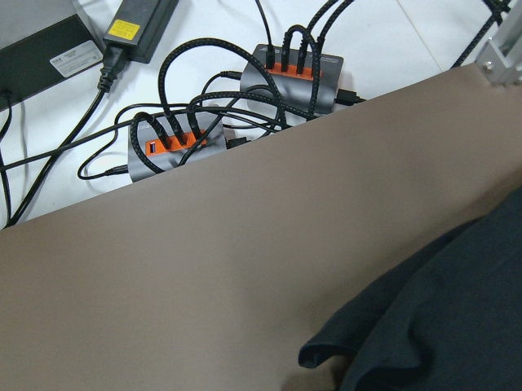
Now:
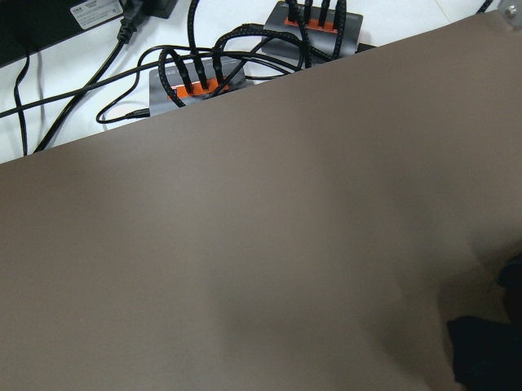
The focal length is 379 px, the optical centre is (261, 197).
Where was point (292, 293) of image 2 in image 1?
[262, 375]
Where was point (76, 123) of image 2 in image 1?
[59, 177]
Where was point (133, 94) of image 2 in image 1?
[114, 146]
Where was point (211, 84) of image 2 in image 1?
[189, 139]
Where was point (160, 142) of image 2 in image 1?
[133, 212]
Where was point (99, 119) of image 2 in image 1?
[81, 174]
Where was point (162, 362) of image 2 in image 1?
out of view
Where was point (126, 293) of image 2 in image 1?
[100, 373]
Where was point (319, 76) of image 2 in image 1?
[292, 138]
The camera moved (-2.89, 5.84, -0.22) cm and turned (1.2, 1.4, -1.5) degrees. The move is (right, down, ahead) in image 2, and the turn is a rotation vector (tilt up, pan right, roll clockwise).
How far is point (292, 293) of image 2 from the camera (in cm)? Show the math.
In image 1: (262, 375)
Lens distortion: small
Corrected for the turn = (262, 375) rotated by (-1.2, -1.4, 1.5) degrees = (248, 385)
Parallax in y = 385 − 293 = 92 px
Pixels from centre = 385 − 197 = 188 px
Depth = (focal length × move down − pixels from centre × move ahead) ÷ parallax = (379 × 5.84 − 188 × (-0.22)) ÷ 92 = (2213.36 − (-41.36)) ÷ 92 = 2254.72 ÷ 92 = 24.5 cm
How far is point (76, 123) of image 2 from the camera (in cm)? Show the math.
In image 1: (59, 177)
Lens distortion: small
Corrected for the turn = (59, 177) rotated by (-1.2, -1.4, 1.5) degrees = (48, 179)
Parallax in y = 179 − 123 = 56 px
Pixels from centre = 179 − 197 = -18 px
Depth = (focal length × move down − pixels from centre × move ahead) ÷ parallax = (379 × 5.84 − (-18) × (-0.22)) ÷ 56 = (2213.36 − 3.96) ÷ 56 = 2209.4 ÷ 56 = 39.5 cm
